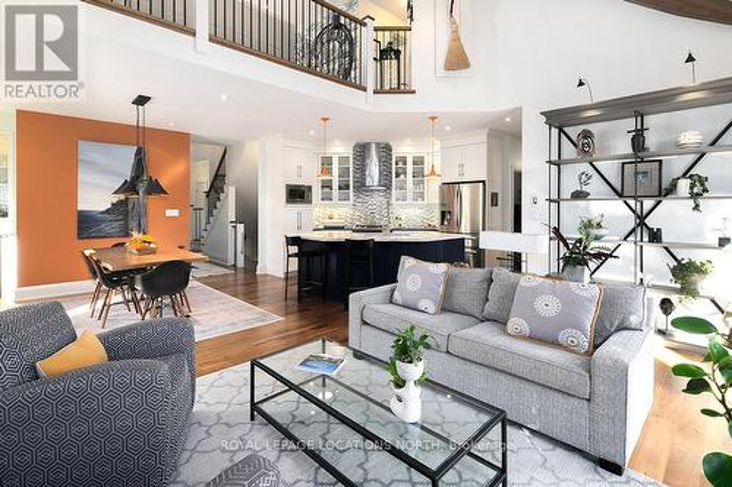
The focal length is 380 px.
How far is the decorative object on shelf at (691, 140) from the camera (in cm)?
379.5
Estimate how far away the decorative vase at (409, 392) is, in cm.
173.0
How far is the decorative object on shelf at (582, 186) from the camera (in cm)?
472.7
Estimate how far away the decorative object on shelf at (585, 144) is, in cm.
452.0
